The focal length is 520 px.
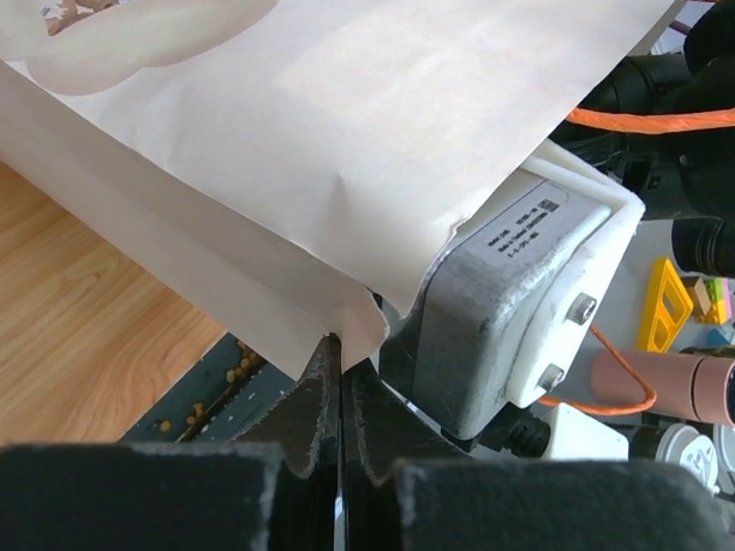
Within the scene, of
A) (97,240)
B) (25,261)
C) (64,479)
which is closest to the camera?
(64,479)

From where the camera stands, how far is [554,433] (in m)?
0.110

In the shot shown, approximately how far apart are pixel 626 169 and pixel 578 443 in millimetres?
96

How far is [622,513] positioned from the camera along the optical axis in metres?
0.033

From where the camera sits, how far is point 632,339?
64.4 cm

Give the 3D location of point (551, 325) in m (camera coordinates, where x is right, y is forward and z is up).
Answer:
(0.031, 0.087, -0.008)

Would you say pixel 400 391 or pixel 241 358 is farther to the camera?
pixel 241 358

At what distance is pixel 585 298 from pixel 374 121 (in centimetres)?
5.1

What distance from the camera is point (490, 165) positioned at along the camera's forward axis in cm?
9.6

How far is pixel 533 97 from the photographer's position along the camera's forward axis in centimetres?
10.5

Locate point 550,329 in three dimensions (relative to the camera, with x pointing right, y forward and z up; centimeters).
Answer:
(3.1, 8.8, -0.9)

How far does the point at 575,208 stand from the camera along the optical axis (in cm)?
9.3

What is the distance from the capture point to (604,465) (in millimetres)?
35

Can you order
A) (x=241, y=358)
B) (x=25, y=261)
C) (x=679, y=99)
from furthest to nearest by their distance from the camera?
(x=241, y=358) > (x=25, y=261) > (x=679, y=99)

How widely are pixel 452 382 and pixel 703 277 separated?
763 mm

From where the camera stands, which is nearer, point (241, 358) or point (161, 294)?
point (161, 294)

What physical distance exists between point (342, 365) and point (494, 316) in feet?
0.150

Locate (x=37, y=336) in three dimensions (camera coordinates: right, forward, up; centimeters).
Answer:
(-18.2, 27.7, -3.4)

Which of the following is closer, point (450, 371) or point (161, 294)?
point (450, 371)

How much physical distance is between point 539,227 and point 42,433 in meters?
0.296

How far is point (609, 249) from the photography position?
93 millimetres

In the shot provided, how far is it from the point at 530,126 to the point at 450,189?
22 mm

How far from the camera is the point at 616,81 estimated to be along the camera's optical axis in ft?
0.537
